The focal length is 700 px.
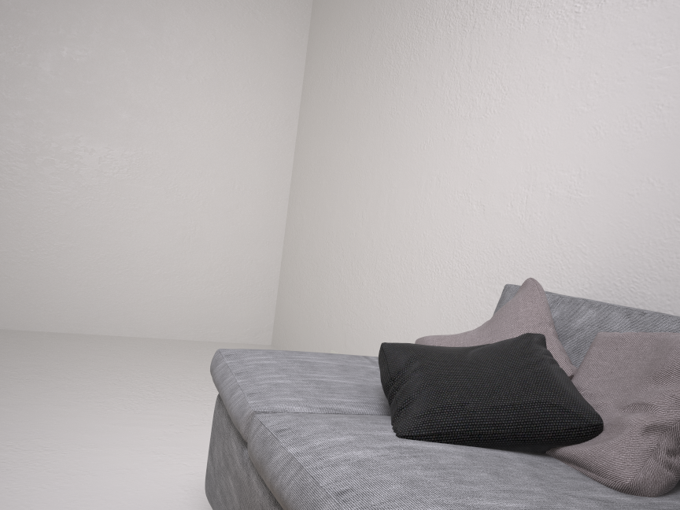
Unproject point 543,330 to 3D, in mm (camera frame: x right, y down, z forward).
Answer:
(503, 188, 1722)

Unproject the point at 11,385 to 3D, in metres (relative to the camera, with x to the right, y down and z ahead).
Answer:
(-1.51, 0.60, 3.23)

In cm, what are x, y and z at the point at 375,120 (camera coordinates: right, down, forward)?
(20, -76, 394)

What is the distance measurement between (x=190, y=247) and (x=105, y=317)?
29.9 inches

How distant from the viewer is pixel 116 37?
15.7ft

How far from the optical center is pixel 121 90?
15.8 feet

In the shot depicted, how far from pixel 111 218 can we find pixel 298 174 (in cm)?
136

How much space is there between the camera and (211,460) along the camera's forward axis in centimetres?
180

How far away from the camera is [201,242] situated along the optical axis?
5.09 m

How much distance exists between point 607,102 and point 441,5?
138 cm

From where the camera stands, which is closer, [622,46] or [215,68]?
[622,46]

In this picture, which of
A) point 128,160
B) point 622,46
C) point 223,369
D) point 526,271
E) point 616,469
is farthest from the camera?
point 128,160

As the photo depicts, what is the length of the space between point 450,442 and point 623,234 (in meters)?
1.10

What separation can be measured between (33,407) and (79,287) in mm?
1996

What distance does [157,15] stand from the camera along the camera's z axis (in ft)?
16.0

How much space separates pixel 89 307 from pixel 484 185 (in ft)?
10.2

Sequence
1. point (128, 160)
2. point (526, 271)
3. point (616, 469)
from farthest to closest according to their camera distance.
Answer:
1. point (128, 160)
2. point (526, 271)
3. point (616, 469)

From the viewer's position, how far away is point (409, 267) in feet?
11.1

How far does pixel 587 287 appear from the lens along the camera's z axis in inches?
87.9

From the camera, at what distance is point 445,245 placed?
3088mm

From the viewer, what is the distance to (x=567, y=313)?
185cm

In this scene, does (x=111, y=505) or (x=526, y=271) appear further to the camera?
(x=526, y=271)

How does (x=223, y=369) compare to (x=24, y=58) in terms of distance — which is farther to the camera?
(x=24, y=58)
